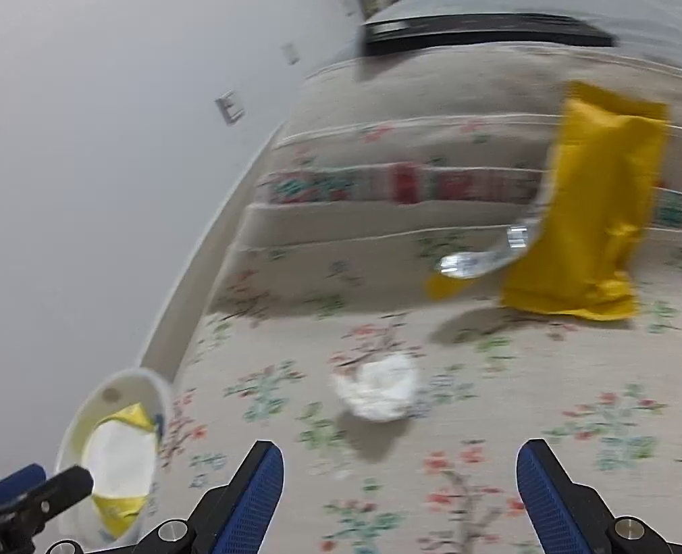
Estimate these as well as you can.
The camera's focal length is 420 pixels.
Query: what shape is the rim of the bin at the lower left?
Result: the bin's rim looks like a rounded oval.
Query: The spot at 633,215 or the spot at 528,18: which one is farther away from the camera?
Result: The spot at 528,18.
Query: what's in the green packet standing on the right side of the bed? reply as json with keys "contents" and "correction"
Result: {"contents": null, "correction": "the packet on the right is yellow, not green, and its contents can't be seen"}
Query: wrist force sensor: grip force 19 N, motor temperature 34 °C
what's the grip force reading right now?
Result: the grip force is 19 N.
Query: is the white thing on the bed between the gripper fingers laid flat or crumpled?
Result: crumpled up
